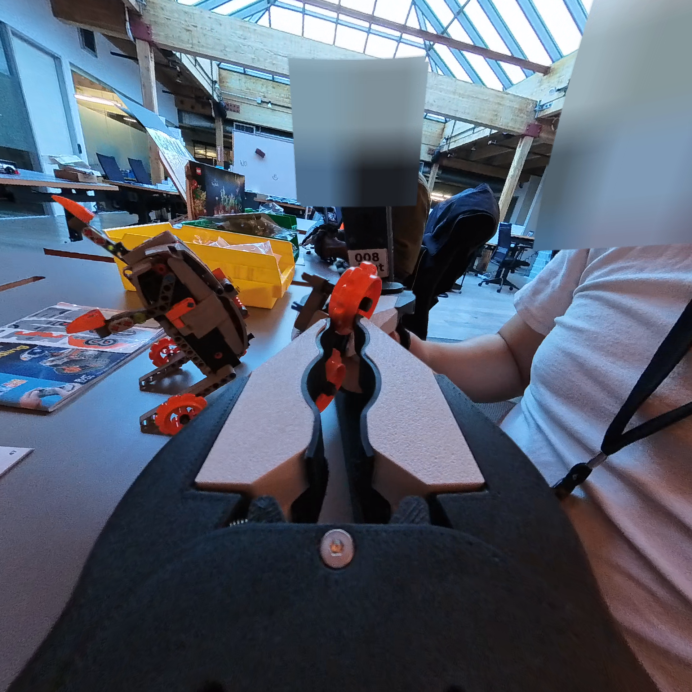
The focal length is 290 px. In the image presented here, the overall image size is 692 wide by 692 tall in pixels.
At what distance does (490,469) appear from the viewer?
0.219ft

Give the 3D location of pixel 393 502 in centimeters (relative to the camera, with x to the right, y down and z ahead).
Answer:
(1.2, 4.0, 7.4)

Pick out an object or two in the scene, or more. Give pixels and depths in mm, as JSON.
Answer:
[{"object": "yellow bin", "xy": [232, 258], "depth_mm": 498}, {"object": "booklet", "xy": [56, 359], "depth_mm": 311}, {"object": "grey table", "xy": [75, 468], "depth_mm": 206}]

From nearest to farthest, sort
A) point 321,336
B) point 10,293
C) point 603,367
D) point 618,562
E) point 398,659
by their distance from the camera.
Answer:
point 398,659 < point 321,336 < point 618,562 < point 603,367 < point 10,293

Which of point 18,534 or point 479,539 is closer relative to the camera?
point 479,539

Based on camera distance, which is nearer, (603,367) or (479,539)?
(479,539)

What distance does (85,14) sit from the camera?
4518mm

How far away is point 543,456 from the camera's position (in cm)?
25.9

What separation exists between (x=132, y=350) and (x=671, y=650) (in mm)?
509

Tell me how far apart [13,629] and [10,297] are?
497 mm

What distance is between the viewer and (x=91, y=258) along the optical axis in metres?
0.71

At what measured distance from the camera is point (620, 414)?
0.666 ft

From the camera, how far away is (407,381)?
93 mm

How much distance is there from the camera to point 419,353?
13.81 inches

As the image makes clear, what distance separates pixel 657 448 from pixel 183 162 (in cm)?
159.8

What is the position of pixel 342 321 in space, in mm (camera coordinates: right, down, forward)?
(-2, -12, 139)

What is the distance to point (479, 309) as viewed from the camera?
369.1 cm

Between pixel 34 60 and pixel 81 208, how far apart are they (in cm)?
738.2
